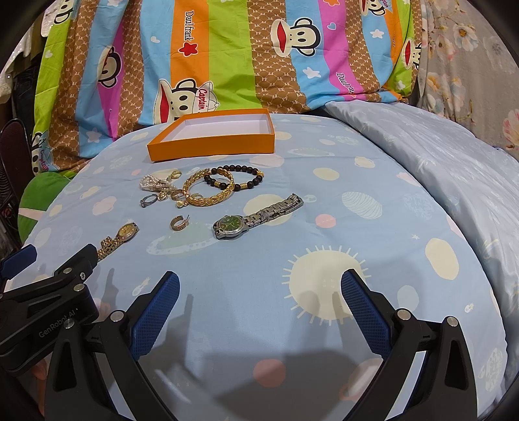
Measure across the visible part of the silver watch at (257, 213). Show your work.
True size ≈ 9.0 cm
Opposite edges: (214, 234), (298, 195)
Size in the image = √((298 − 214)² + (234 − 195)²) = 93 px
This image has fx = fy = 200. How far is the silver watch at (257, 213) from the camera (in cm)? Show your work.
Depth = focal length × true size / size in the image = 200 × 9.0 / 93 = 19.4 cm
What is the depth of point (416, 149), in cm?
26.7
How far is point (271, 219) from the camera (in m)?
0.188
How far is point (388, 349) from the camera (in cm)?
5.4
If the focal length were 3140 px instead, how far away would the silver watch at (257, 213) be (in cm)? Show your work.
Depth = focal length × true size / size in the image = 3140 × 9.0 / 93 = 303.9 cm
